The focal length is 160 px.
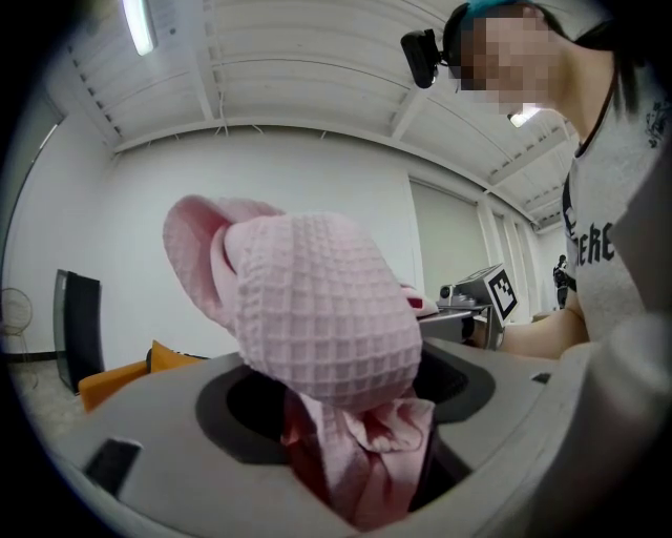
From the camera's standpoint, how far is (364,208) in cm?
128.7

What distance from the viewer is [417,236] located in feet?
4.413

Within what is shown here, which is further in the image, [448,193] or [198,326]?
[448,193]

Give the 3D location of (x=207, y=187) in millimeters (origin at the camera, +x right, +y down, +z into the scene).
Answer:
(-1150, -696, 1050)

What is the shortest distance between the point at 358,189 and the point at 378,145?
2.491 ft

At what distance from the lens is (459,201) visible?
1801 mm

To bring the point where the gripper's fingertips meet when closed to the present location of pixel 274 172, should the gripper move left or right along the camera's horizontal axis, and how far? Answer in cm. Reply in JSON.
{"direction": "left", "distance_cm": 57.2}

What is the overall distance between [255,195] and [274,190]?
0.517 feet

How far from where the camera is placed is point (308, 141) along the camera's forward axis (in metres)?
1.327

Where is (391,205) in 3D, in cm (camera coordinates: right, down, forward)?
(46.3, -56.8, 135.3)

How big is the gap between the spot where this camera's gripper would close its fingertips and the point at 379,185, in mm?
1555

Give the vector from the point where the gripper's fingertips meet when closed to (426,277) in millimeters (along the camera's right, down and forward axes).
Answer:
(819, 44, 1295)

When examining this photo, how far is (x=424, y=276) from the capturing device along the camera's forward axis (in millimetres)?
1397

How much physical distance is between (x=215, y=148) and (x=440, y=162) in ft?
7.914

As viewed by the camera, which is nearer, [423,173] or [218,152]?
[218,152]

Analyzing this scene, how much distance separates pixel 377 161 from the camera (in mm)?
1439

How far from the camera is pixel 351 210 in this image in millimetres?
1254

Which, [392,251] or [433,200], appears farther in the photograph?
[433,200]

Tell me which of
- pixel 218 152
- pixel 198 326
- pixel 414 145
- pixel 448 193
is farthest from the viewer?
pixel 448 193

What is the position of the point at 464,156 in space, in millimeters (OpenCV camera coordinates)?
(1549, -1394, 1427)

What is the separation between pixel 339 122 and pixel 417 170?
0.998 metres

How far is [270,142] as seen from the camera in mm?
1248

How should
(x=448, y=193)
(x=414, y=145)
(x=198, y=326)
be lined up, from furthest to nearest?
(x=448, y=193) → (x=414, y=145) → (x=198, y=326)

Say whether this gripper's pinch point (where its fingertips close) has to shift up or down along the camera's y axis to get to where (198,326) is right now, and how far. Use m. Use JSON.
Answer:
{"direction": "down", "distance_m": 0.352}

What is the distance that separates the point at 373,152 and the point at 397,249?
1.095 meters

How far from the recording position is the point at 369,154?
56.58 inches

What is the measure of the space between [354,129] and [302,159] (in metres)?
0.574
